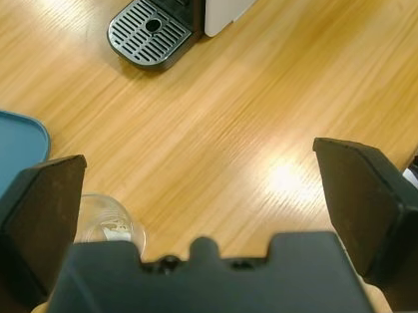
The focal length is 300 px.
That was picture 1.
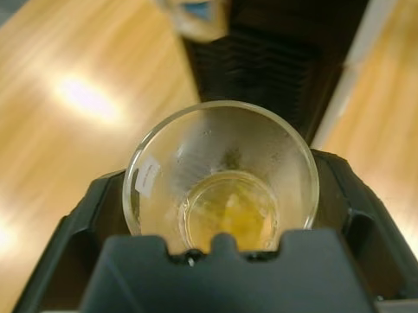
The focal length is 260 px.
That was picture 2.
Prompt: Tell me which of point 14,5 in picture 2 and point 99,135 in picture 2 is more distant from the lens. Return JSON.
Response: {"result": "point 14,5 in picture 2"}

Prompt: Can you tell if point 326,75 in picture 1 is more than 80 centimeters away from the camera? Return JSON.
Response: {"result": false}

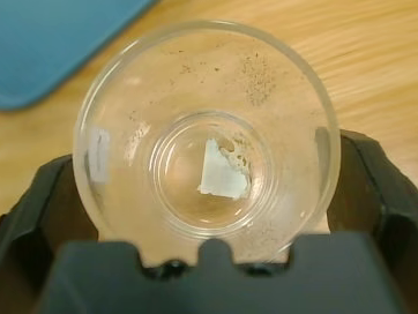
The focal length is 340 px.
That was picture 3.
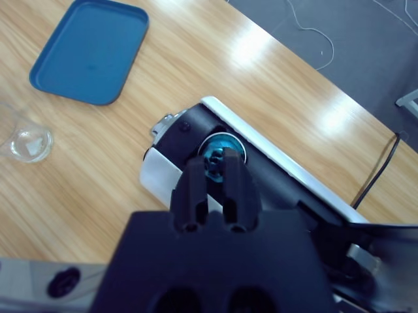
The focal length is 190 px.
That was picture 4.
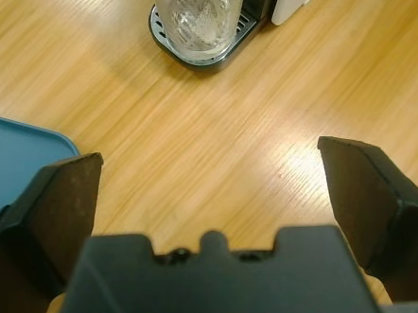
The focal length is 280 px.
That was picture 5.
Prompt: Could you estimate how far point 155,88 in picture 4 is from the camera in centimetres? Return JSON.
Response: {"result_cm": 38.1}

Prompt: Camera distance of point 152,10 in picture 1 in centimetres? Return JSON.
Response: {"result_cm": 36.3}

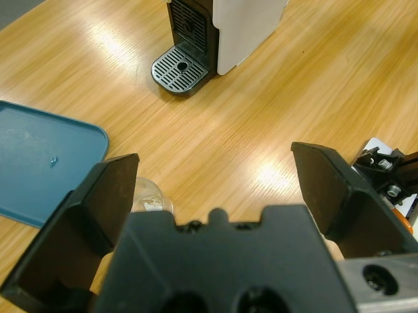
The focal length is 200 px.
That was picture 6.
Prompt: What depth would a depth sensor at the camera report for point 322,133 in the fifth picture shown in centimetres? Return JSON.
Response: {"result_cm": 26.8}

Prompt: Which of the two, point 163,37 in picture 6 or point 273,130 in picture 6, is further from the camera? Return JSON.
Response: {"result": "point 163,37 in picture 6"}

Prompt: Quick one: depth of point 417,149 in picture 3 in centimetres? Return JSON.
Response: {"result_cm": 19.4}

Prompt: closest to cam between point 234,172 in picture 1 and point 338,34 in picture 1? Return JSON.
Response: {"result": "point 234,172 in picture 1"}

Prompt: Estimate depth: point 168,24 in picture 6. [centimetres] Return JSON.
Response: {"result_cm": 41.9}

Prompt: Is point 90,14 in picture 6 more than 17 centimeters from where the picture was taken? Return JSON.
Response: {"result": true}

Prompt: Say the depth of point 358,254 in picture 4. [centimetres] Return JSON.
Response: {"result_cm": 10.3}

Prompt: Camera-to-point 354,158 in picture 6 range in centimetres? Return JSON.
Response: {"result_cm": 33.4}

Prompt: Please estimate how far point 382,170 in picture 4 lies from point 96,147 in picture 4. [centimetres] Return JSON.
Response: {"result_cm": 54.5}

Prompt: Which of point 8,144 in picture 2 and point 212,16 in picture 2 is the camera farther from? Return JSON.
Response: {"result": "point 8,144 in picture 2"}

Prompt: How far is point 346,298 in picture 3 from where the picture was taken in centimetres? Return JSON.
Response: {"result_cm": 4.8}

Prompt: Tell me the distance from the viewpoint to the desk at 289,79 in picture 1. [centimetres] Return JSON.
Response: {"result_cm": 37.5}

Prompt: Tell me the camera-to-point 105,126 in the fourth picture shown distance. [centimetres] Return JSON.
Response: {"result_cm": 35.3}

